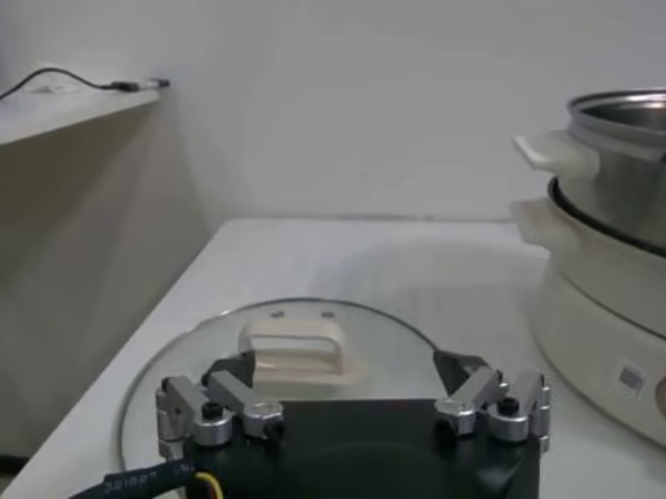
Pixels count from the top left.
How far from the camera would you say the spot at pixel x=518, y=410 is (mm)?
approximately 160mm

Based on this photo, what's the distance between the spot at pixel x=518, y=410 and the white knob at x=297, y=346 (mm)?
approximately 225mm

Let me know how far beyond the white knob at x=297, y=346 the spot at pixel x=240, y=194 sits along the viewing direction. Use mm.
approximately 397mm

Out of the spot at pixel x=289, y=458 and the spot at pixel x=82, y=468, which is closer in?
the spot at pixel x=289, y=458

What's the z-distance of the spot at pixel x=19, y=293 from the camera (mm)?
approximately 899mm

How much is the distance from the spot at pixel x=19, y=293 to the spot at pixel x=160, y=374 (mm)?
approximately 693mm

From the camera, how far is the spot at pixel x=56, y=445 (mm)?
approximately 341mm

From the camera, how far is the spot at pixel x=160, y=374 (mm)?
approximately 408mm

